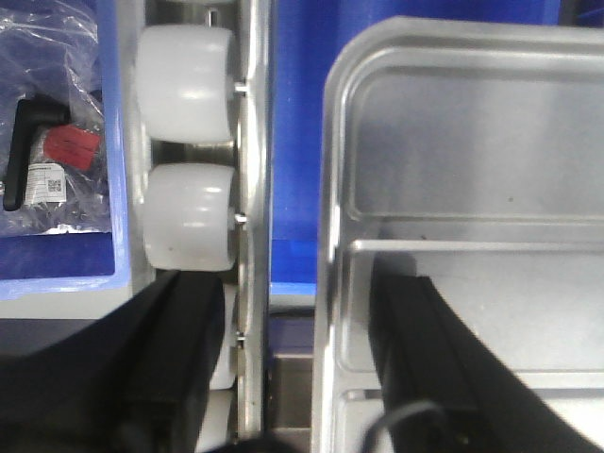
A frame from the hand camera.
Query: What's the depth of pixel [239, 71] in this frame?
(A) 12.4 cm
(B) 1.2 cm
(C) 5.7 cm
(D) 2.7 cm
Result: A
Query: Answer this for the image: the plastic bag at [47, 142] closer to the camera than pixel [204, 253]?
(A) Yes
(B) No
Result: B
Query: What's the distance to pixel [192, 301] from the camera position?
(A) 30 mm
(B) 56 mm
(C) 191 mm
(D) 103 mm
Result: D
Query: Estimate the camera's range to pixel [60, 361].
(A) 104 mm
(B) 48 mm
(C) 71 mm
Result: C
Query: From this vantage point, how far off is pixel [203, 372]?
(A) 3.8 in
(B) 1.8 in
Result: A
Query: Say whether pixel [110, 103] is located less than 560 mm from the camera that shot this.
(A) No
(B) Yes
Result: B
